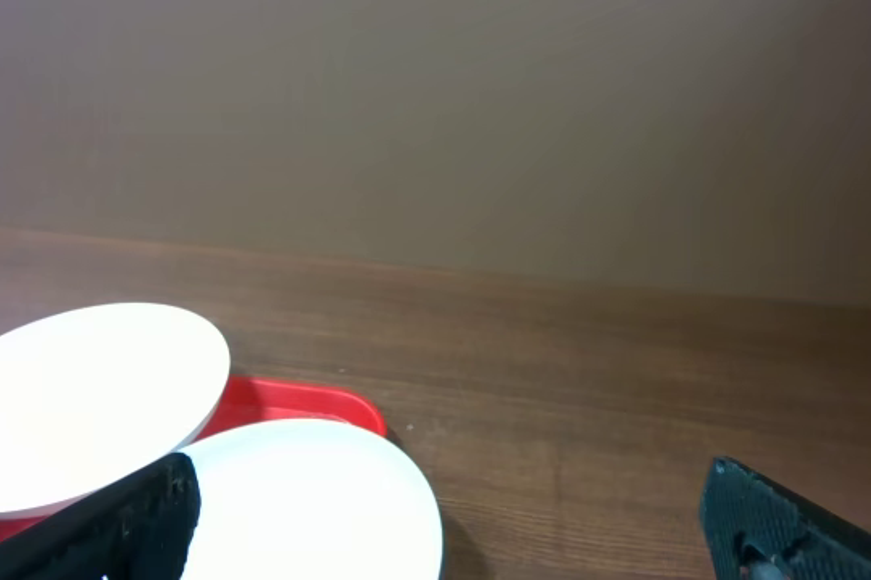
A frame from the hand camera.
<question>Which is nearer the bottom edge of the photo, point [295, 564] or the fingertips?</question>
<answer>point [295, 564]</answer>
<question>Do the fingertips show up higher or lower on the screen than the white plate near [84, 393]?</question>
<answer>lower</answer>
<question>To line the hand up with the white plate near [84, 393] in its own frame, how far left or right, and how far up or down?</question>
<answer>262 mm to the left, then 151 mm down</answer>
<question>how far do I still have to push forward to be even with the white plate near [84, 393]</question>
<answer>231 mm</answer>
